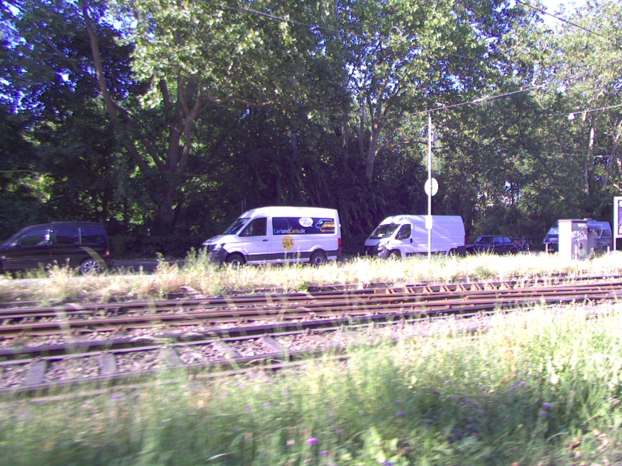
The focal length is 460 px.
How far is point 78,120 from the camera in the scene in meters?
23.7

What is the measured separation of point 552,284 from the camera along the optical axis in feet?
39.1

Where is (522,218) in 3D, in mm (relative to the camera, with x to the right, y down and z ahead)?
(18071, -1214, 37331)

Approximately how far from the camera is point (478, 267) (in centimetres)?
1427

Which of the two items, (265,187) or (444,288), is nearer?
(444,288)

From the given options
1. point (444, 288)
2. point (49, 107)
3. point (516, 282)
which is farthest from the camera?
point (49, 107)

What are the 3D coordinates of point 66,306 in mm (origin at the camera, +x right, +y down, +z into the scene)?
(-4146, 1210, 8320)

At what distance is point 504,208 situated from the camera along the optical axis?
4185cm

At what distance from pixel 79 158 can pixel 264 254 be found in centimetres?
994

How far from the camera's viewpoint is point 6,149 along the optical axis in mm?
21632

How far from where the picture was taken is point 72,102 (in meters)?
20.7

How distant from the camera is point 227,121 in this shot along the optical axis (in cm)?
2604

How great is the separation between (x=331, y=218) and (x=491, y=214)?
83.9 feet

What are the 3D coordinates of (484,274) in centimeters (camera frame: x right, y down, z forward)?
(559, 128, 1421)

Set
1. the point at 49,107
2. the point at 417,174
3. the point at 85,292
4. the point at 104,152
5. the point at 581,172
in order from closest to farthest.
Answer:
1. the point at 85,292
2. the point at 49,107
3. the point at 104,152
4. the point at 417,174
5. the point at 581,172

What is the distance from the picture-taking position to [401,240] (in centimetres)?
2205

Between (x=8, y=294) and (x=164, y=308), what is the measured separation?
9.34 feet

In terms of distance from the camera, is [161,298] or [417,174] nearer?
[161,298]

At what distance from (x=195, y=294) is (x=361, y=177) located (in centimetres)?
2006

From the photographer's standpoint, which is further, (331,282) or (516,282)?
(516,282)

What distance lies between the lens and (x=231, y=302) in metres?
9.31

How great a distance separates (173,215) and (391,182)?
1354 cm

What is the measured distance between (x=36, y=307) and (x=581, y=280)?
527 inches
